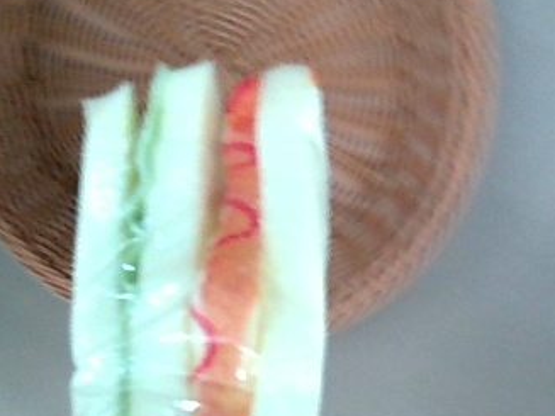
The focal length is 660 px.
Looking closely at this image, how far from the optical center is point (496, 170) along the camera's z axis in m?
0.38

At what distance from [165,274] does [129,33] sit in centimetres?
29.7

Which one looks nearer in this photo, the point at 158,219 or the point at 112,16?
the point at 158,219

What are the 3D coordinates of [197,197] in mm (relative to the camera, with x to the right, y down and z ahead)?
(-14, -2, 117)

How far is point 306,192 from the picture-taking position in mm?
119

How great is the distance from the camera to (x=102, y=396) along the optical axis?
10.9cm

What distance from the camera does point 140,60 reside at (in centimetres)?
38.4

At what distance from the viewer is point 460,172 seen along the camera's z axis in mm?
325

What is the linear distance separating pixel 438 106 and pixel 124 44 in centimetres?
18.1

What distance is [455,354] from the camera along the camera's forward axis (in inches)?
16.46

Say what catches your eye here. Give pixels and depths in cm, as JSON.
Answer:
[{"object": "sandwich", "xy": [204, 325], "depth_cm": 10.9}, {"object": "reddish-brown wicker basket", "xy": [211, 2], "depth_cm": 36.7}]

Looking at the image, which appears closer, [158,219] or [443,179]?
[158,219]

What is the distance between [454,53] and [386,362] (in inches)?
8.20

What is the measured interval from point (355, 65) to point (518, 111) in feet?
0.32

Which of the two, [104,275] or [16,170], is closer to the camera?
[104,275]

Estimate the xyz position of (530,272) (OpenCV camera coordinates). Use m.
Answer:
(0.154, 0.039, 0.394)

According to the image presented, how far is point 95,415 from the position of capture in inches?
4.29

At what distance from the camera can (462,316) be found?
1.344ft
